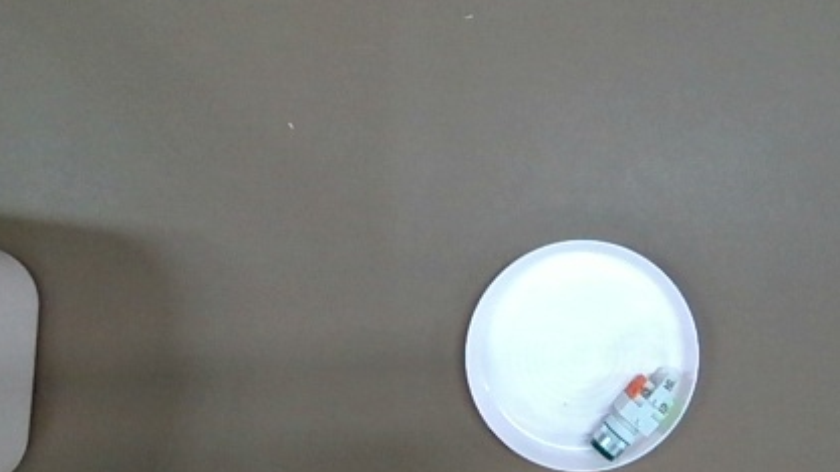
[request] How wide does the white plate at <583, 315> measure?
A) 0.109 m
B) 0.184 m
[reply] B
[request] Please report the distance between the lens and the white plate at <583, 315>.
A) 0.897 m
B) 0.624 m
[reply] B
